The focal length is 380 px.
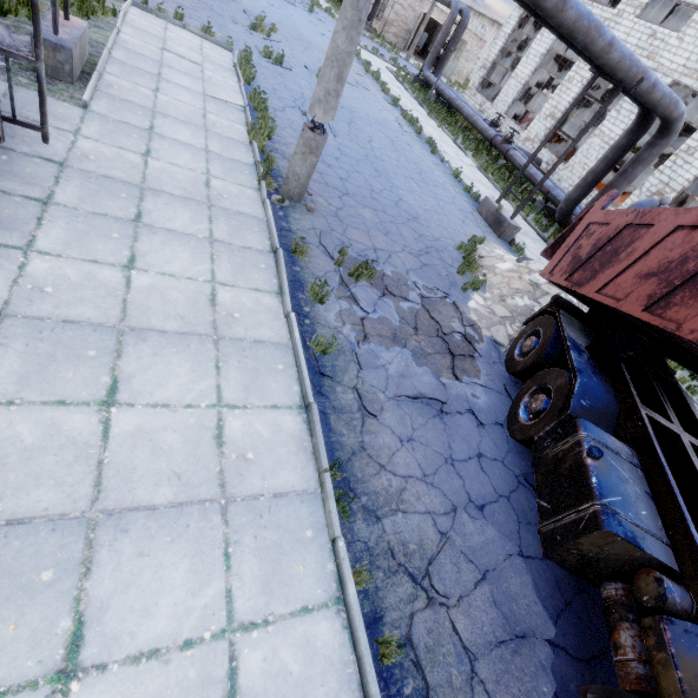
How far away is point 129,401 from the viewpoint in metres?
3.72

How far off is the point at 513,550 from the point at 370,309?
3.98m

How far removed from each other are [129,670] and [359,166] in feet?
37.5

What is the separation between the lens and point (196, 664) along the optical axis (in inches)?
107

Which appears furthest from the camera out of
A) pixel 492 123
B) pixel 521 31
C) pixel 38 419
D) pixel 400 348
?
pixel 521 31

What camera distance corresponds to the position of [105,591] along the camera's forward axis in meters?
2.78

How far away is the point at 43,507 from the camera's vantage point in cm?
292

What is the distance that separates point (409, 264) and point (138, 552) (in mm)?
7068

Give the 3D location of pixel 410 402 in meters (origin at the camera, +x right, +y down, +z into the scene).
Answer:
(0.91, 0.78, 5.50)

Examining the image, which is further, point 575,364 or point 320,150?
point 320,150

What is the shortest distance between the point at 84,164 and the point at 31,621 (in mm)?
5843

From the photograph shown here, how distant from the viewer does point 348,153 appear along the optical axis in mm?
11336

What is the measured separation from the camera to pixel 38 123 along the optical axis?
19.0 ft

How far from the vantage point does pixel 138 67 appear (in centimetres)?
864

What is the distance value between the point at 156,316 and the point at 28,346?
121 cm

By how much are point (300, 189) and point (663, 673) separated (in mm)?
8174

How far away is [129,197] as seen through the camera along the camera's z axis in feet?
18.5

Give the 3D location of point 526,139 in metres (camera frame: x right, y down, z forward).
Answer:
(11.49, -13.53, 24.04)

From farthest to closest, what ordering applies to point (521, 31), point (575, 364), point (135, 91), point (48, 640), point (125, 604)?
point (521, 31) → point (135, 91) → point (575, 364) → point (125, 604) → point (48, 640)

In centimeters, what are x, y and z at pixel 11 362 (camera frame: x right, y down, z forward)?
(-307, 12, 347)

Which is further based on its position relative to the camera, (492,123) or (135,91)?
(492,123)

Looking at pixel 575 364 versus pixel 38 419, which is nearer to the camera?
pixel 38 419

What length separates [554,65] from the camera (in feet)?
96.2
